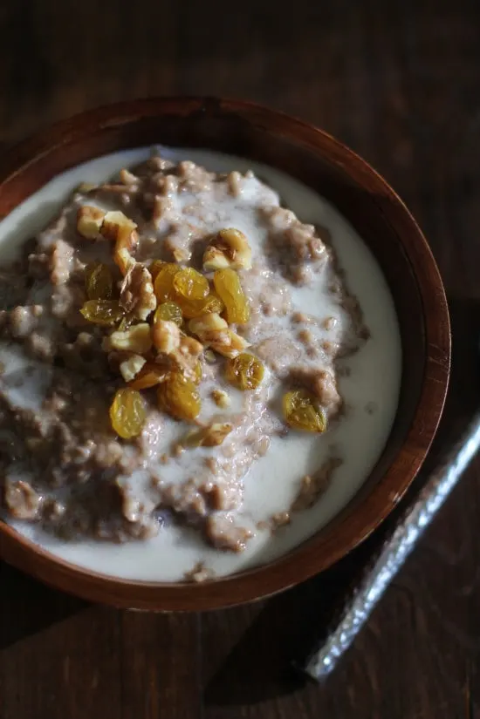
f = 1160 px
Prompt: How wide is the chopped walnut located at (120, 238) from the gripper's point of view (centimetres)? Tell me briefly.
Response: About 0.9 centimetres, judging by the image.

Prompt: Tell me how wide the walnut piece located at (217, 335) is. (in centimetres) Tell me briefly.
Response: Probably around 0.8 centimetres.

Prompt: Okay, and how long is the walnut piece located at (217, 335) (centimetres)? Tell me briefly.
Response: Maybe 1.7 centimetres.

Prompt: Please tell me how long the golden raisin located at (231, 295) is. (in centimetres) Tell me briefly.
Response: I'd put the golden raisin located at (231, 295) at 1.7 centimetres.

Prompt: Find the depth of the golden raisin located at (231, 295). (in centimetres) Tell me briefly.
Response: I'd say 34.0 centimetres.

